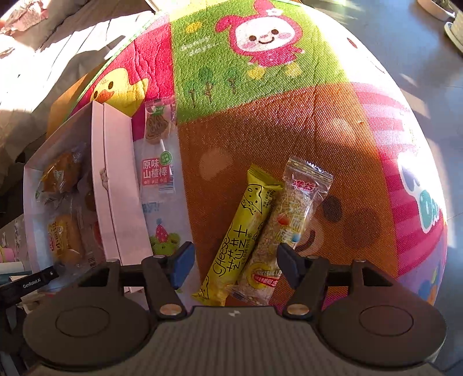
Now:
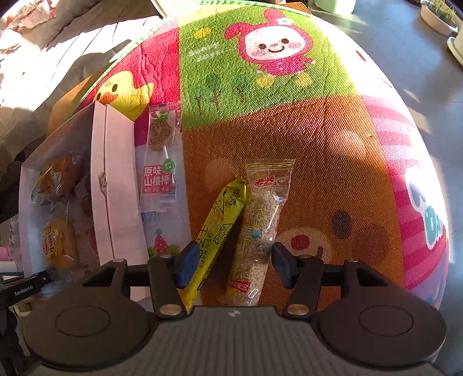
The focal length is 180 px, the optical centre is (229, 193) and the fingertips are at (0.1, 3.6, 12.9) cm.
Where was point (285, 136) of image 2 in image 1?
[277, 125]
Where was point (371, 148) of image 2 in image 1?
[361, 134]
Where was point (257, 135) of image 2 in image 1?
[249, 125]
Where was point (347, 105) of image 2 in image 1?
[337, 93]
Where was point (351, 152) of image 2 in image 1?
[341, 139]
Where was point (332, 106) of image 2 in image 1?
[322, 95]
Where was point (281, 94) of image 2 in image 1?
[271, 84]
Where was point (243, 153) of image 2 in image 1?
[236, 143]
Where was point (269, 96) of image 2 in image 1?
[260, 87]
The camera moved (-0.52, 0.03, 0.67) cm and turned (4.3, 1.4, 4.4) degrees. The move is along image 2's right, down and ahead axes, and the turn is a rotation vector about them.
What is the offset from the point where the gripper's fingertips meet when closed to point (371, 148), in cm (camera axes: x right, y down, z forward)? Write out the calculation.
Same point in image 1: (361, 134)
Lens distortion: too large to triangulate
Depth by eye ≈ 13.2 cm
Right of the camera ≈ 13.8 cm
Down from the camera ≈ -4.4 cm
From the fingertips = (right, down, depth) − fingertips = (13.8, -4.4, 13.2) − (0.1, 3.6, 12.9) = (13.7, -8.0, 0.3) cm
Between the fingers? no
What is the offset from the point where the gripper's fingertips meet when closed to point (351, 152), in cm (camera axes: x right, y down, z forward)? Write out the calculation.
Same point in image 1: (341, 139)
Lens distortion: too large to triangulate
Depth by eye ≈ 13.8 cm
Right of the camera ≈ 11.4 cm
Down from the camera ≈ -3.9 cm
From the fingertips = (right, down, depth) − fingertips = (11.4, -3.9, 13.8) − (0.1, 3.6, 12.9) = (11.3, -7.5, 0.9) cm
Between the fingers? no
